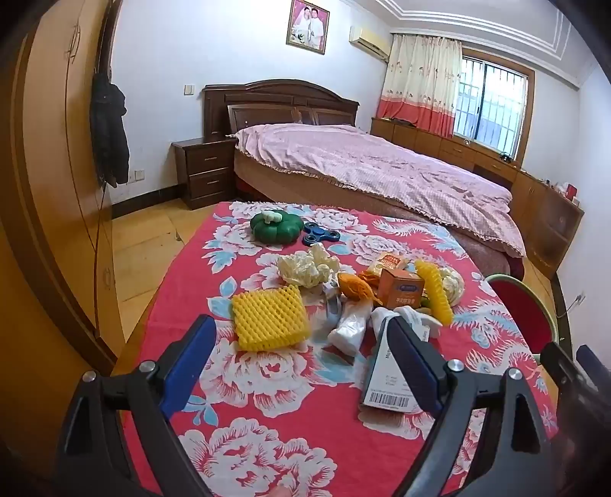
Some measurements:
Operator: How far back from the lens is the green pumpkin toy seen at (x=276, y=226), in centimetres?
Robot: approx. 39.2 centimetres
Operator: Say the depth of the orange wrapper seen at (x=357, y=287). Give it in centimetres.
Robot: approx. 24.6 centimetres
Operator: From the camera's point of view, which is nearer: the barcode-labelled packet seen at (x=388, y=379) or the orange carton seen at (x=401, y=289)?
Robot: the barcode-labelled packet
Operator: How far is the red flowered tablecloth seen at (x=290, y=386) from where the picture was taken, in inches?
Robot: approx. 7.8 inches
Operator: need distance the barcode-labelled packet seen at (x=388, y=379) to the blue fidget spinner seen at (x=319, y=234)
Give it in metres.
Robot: approx. 0.282 metres
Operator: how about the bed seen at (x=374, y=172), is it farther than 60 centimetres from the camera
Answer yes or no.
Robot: yes
